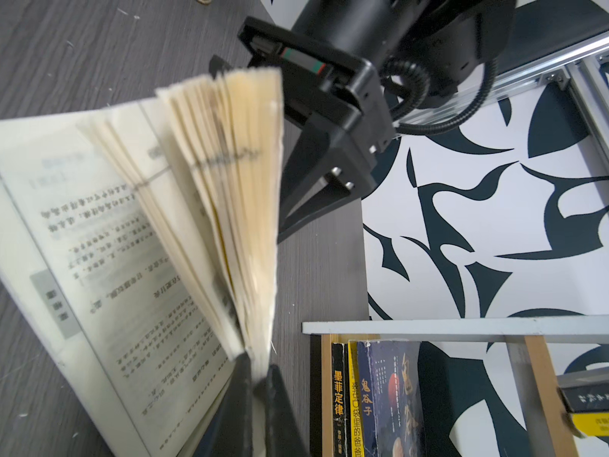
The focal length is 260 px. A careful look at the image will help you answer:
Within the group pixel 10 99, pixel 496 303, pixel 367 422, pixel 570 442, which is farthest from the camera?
pixel 496 303

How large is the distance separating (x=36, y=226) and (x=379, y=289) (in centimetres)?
57.5

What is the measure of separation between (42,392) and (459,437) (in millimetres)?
580

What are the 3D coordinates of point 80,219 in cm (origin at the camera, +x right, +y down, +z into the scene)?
(-12.3, -0.4, 12.5)

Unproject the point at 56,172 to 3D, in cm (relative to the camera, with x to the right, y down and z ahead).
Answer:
(-13.2, -2.8, 12.0)

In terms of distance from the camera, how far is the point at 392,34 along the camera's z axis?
144 millimetres

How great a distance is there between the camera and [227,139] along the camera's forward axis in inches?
2.84

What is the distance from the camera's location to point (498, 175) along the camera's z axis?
21.96 inches

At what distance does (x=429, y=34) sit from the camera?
0.558 feet

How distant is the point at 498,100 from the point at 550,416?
594 mm

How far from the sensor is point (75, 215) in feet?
0.405

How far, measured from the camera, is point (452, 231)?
56.5 centimetres

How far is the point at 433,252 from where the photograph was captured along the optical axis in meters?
0.569

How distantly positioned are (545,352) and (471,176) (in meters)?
0.447

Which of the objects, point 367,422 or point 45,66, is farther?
point 367,422

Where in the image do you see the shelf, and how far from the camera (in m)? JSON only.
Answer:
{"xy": [532, 328], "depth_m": 0.212}

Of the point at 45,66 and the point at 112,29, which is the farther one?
the point at 112,29

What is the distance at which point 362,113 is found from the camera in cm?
12.7
